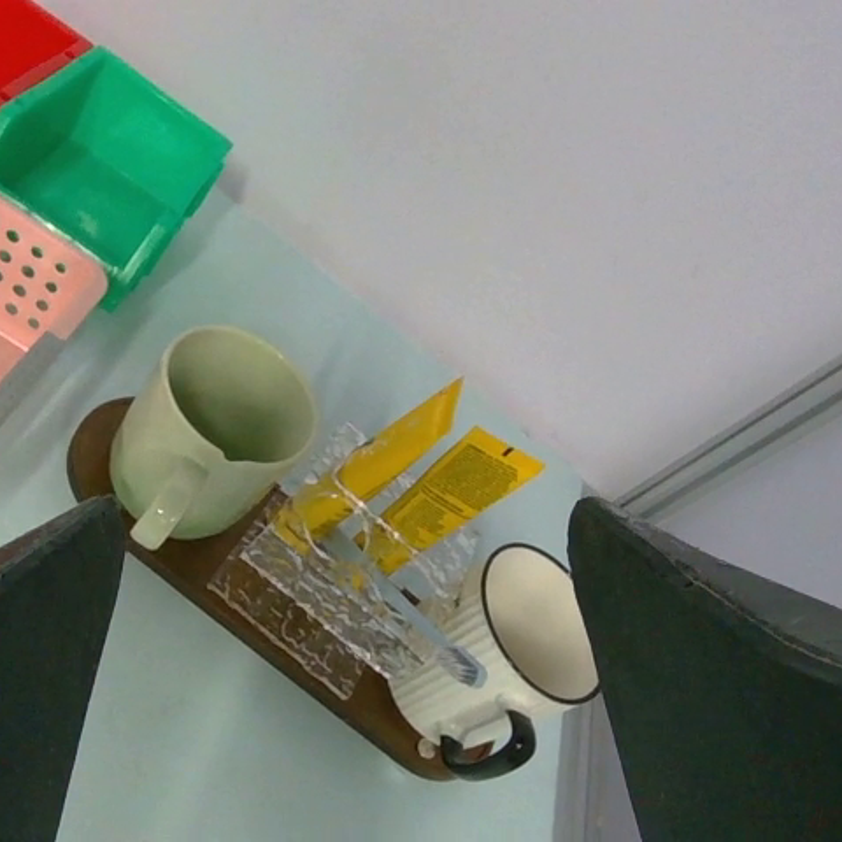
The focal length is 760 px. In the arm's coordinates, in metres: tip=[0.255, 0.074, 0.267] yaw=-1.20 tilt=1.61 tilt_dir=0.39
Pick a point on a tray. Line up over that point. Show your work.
Tray: at (200, 576)
Spot straight below the gripper: (25, 817)
Gap right in the image ≈ 0.054 m
Gap up in the image ≈ 0.122 m
Image right, in the arm's axes = (cos(yaw), sin(yaw)) = (cos(-1.20), sin(-1.20)) = (0.362, -0.932)
Image up, in the arm's axes = (-sin(yaw), cos(yaw)) = (0.932, 0.362)
Move = gap right * image right + gap up * image up = 0.054 * (0.362, -0.932) + 0.122 * (0.932, 0.362) = (0.133, -0.006) m
New position = tip + move = (0.255, 0.074) + (0.133, -0.006) = (0.388, 0.068) m
Distance to move = sqrt(0.133^2 + (-0.006)^2) = 0.133 m
Lined up to begin with (within 0.02 m)? 0.133 >= 0.02, so no
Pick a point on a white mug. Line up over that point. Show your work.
White mug: at (534, 614)
Spot straight below the gripper: (25, 817)
Gap right in the image ≈ 0.225 m
Gap up in the image ≈ 0.114 m
Image right, in the arm's axes = (cos(yaw), sin(yaw)) = (cos(-1.20), sin(-1.20)) = (0.362, -0.932)
Image up, in the arm's axes = (-sin(yaw), cos(yaw)) = (0.932, 0.362)
Move = gap right * image right + gap up * image up = 0.225 * (0.362, -0.932) + 0.114 * (0.932, 0.362) = (0.188, -0.168) m
New position = tip + move = (0.255, 0.074) + (0.188, -0.168) = (0.443, -0.094) m
Distance to move = sqrt(0.188^2 + (-0.168)^2) = 0.252 m
Lined up to begin with (within 0.02 m)? 0.252 >= 0.02, so no
